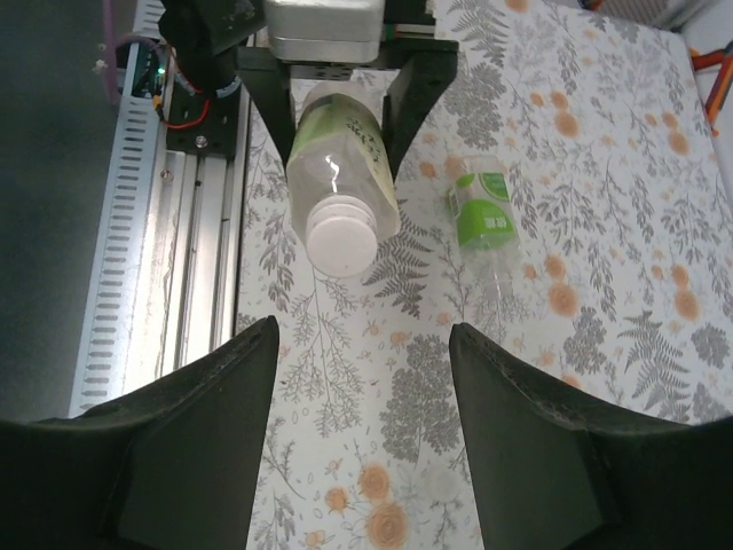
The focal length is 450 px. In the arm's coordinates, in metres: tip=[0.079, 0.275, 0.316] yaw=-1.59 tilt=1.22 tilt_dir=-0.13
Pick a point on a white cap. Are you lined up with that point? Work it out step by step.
White cap: at (341, 222)
Going straight down, the gripper lands at: (279, 394)
Offset right in the image ≈ -0.005 m (measured parallel to the ground, though from here the point appears right of the landing spot)
Offset up in the image ≈ 0.046 m
Image right, in the arm's axes = (cos(yaw), sin(yaw)) = (cos(-1.59), sin(-1.59)) = (-0.019, -1.000)
Image up, in the arm's axes = (-sin(yaw), cos(yaw)) = (1.000, -0.019)
Move = offset right × image right + offset up × image up = -0.005 × (-0.019, -1.000) + 0.046 × (1.000, -0.019) = (0.046, 0.004) m
Target = tip + move = (0.079, 0.275) + (0.046, 0.004) = (0.125, 0.279) m
Length of the move = √(0.046² + 0.004²) = 0.046 m
Lined up (within 0.02 m)? 0.046 ≥ 0.02, so no
